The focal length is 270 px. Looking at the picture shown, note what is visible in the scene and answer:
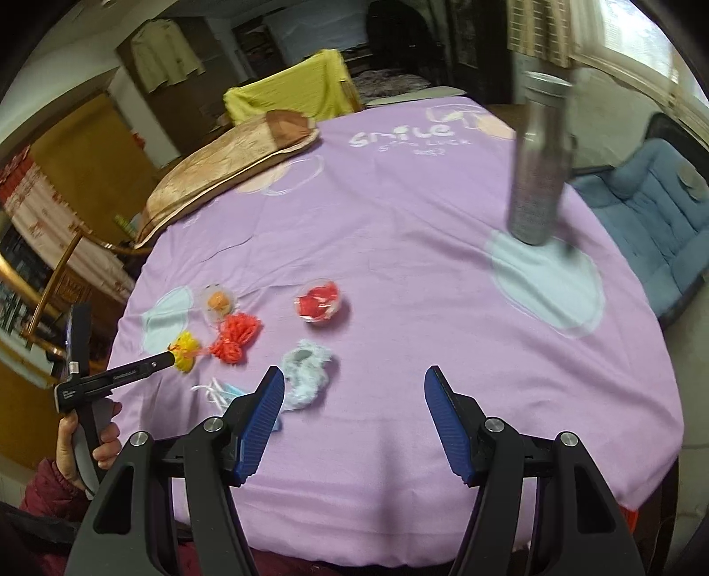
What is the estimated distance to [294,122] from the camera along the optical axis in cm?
57.8

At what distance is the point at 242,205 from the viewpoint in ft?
1.776

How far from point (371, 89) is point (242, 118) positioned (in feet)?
5.965

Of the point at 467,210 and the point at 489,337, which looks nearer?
the point at 489,337

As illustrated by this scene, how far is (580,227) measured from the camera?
0.272 m

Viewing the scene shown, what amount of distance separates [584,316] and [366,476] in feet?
0.915

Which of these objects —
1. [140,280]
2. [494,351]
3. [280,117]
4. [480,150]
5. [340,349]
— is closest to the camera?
[494,351]

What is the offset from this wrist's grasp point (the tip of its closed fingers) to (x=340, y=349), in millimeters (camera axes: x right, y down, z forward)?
(-17, 14, 163)

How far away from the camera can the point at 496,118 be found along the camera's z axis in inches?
18.87

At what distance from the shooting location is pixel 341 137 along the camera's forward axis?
1.942 feet

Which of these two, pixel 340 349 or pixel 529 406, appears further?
pixel 340 349

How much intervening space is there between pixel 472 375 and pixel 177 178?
81.3 centimetres

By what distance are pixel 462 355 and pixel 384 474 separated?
136 mm

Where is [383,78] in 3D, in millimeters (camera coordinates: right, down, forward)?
(304, -2434, 2199)

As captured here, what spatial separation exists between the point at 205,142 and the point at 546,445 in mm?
2595

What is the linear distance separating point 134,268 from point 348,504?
2.118m

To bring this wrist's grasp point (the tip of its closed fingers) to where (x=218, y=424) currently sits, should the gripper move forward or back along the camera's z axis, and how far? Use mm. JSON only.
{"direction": "back", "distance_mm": 56}

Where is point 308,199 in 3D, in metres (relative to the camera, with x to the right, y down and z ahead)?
(-0.087, -0.189, 0.470)

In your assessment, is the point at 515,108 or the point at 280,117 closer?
the point at 280,117

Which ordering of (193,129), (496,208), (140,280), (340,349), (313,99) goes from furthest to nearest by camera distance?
(193,129) → (313,99) → (140,280) → (496,208) → (340,349)

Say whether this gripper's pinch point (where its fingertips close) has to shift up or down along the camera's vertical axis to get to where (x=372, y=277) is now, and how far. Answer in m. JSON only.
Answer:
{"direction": "up", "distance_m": 0.068}

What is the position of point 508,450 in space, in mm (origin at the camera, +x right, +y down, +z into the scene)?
(44, 43, 61)

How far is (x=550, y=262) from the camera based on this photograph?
0.267 meters

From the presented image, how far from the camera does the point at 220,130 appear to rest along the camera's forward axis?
170.2 centimetres

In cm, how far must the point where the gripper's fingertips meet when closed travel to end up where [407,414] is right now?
13.4

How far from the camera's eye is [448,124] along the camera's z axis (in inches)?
20.06

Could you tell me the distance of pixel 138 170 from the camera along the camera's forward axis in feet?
5.392
